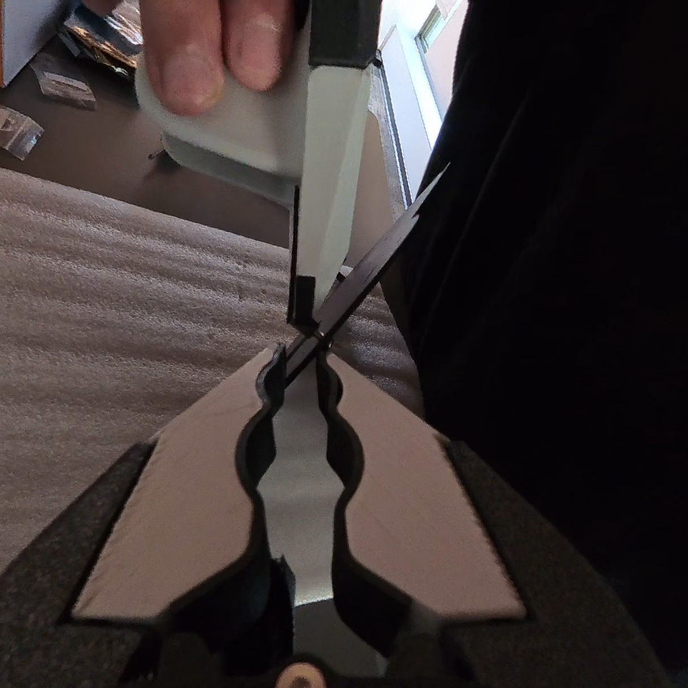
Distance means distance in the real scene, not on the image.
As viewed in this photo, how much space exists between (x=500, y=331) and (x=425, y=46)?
520.0cm

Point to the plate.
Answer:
(381, 242)

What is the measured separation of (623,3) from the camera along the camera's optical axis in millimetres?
257

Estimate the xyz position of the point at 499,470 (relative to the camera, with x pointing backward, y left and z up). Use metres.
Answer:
(-0.307, -0.102, -0.088)

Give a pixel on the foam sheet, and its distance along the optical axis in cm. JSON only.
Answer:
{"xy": [87, 323], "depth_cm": 25.2}

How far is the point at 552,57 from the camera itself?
28.5cm

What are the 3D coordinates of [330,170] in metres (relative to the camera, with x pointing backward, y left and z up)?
(-0.123, 0.005, 0.043)

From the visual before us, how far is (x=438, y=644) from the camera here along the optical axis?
0.06m

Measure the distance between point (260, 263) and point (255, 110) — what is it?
0.25 meters

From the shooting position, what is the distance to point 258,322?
1.085 ft

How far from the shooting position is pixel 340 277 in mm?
414

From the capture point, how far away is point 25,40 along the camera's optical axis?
34.4 centimetres

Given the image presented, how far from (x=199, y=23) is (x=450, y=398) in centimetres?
29.5

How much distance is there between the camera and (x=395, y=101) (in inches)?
170.17

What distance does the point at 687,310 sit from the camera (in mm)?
215
